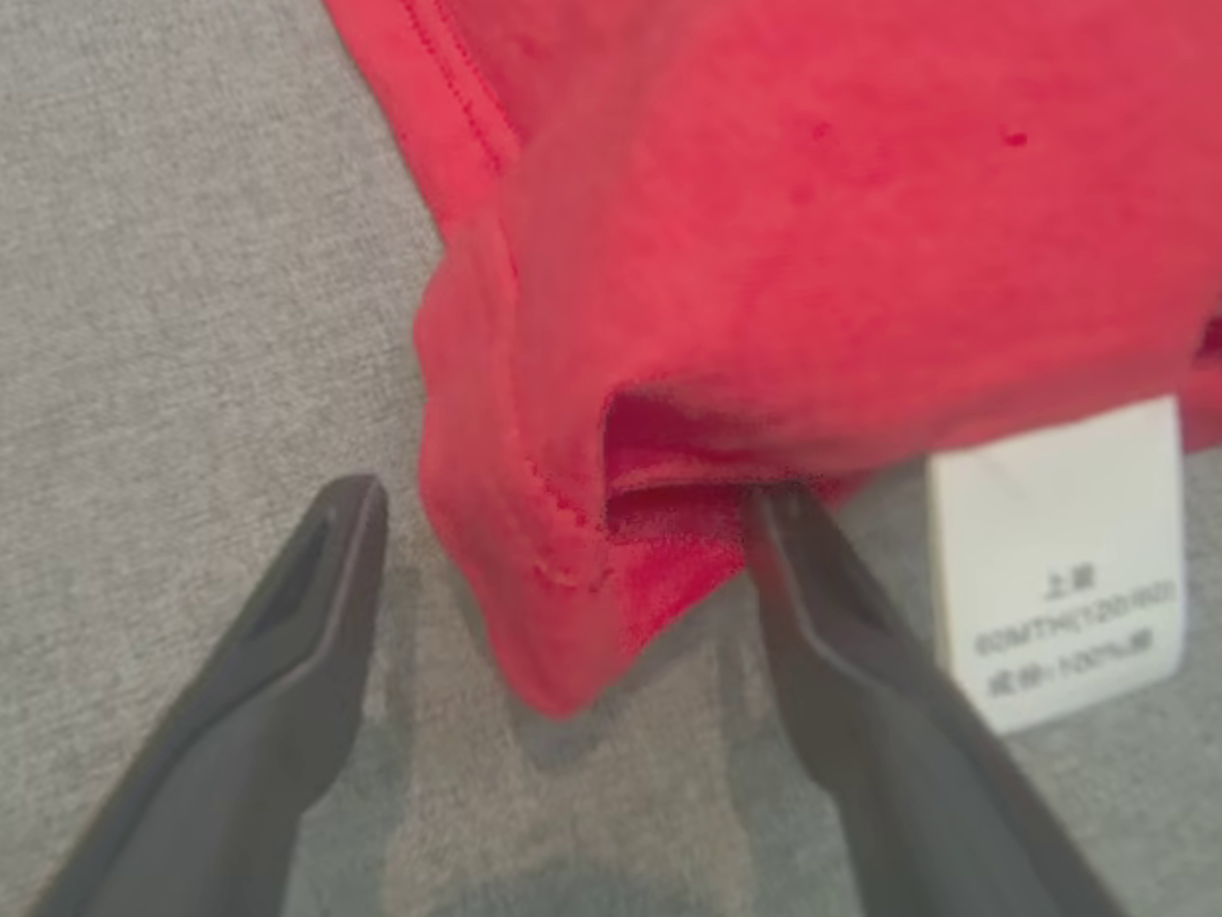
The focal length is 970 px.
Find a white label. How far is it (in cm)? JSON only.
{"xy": [1053, 502], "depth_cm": 9.3}
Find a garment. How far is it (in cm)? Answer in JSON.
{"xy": [1020, 56], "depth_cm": 9.3}
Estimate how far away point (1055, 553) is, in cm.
9.4
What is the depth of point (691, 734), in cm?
11.9
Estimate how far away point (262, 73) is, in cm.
16.2
